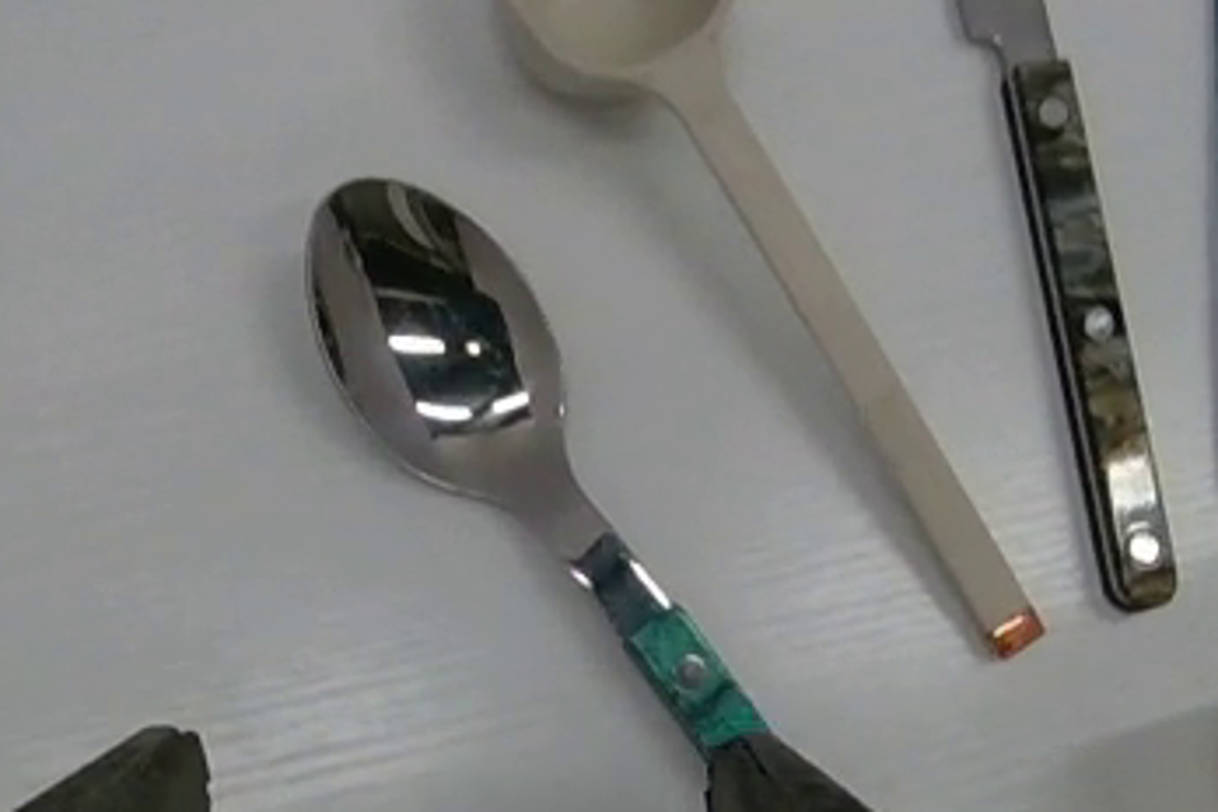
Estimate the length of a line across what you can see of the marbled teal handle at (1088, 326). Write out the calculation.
Actual span ≈ 11.5 cm
Endpoints: (1035, 65), (1145, 607)
Apparent span = √((1145 - 1035)² + (607 - 65)²) = 553 px
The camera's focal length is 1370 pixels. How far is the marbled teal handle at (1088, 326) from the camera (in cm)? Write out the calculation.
Depth = focal length · actual span / apparent span = 1370 · 11.5 / 553 = 28.5 cm
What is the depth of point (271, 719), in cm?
26.0
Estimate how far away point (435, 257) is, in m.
0.25
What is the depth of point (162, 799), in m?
0.13
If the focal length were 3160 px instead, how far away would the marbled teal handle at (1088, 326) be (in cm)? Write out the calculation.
Depth = focal length · actual span / apparent span = 3160 · 11.5 / 553 = 65.7 cm
